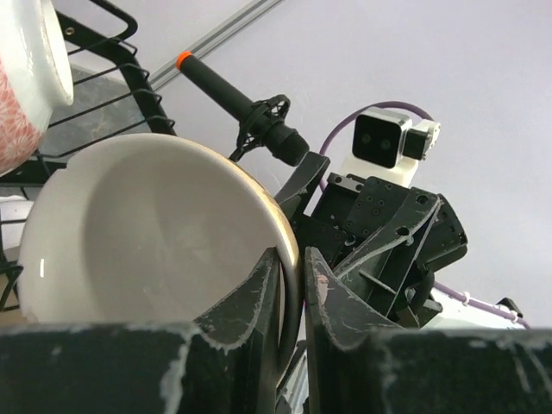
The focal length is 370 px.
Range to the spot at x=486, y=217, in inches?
~30.6 in
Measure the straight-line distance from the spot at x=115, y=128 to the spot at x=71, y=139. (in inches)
~5.0 in
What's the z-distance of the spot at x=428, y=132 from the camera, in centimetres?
~30.7 cm
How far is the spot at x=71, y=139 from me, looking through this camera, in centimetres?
~58.6 cm
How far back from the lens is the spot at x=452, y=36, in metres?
~0.761 m
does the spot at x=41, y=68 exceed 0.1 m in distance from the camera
yes
